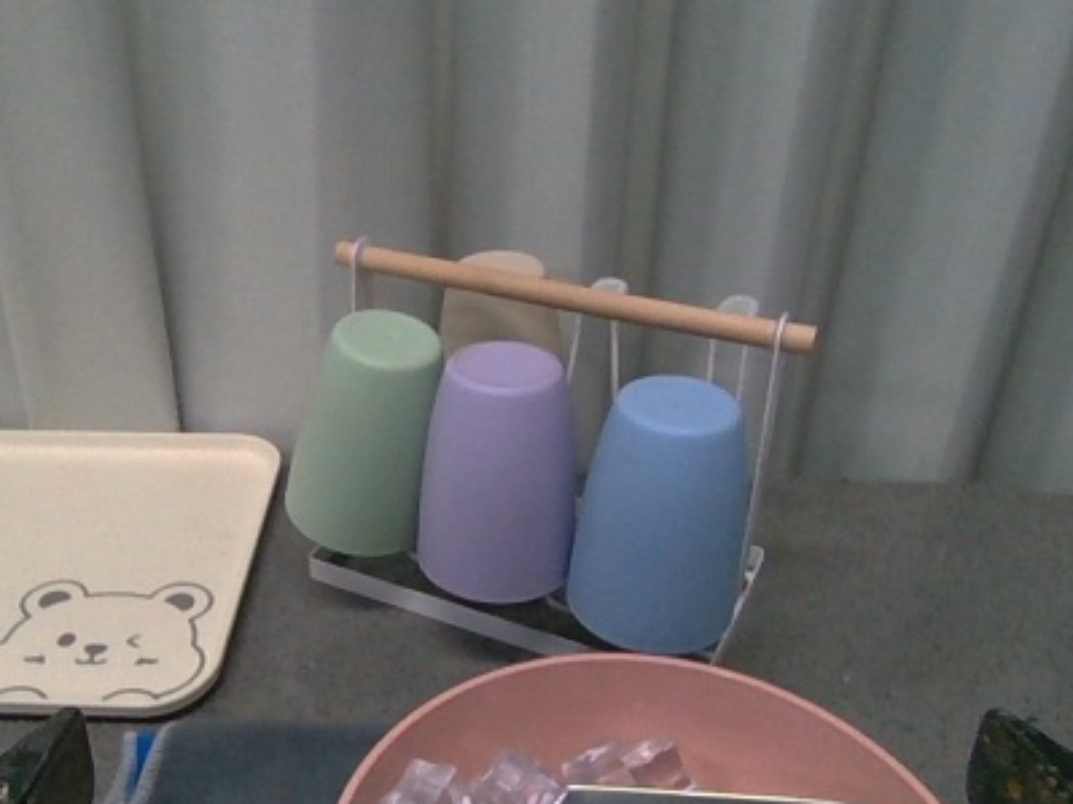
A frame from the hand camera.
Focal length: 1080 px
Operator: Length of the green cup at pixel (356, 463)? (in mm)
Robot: 122 millimetres
